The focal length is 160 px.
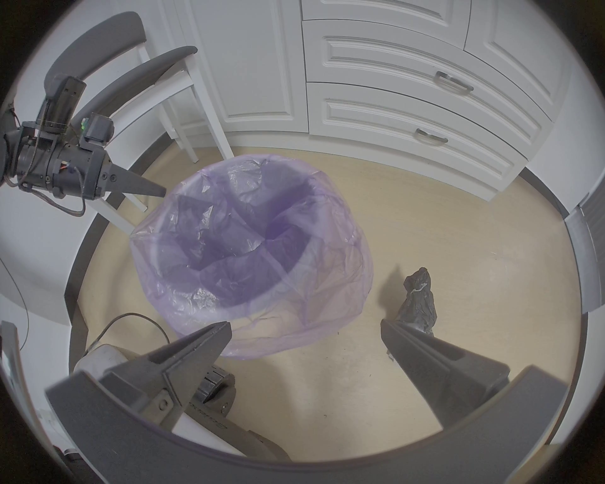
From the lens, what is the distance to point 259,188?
0.230 m

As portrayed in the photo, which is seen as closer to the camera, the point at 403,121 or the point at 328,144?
the point at 403,121

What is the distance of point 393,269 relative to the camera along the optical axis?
0.369 m

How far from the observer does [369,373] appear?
0.876ft

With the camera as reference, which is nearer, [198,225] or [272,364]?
[198,225]

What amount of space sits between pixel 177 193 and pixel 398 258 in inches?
18.97

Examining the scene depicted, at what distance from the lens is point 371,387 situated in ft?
0.828

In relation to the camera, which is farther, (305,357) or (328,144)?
(328,144)

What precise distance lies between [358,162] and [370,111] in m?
0.194

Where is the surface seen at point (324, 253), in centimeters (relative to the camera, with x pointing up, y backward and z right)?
(-1.0, -14.5, 2.0)

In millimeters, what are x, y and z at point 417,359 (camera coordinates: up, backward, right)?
(-51, -53, 51)

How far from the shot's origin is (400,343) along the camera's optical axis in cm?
6.8

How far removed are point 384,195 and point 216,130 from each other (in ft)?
1.716

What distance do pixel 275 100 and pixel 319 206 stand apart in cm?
51.5

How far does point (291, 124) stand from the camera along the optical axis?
1.633ft

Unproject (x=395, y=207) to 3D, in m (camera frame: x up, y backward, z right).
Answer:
(0.106, -0.449, 0.284)

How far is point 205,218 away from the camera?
23.5 centimetres

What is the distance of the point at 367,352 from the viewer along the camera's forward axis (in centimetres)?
29.0

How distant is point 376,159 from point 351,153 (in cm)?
9.4

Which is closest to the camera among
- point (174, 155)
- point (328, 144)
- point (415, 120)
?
point (415, 120)

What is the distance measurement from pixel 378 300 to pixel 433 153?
49.6cm

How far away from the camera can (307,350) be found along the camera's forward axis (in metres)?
0.304

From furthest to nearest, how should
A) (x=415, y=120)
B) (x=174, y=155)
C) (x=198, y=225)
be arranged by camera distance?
(x=174, y=155) → (x=415, y=120) → (x=198, y=225)
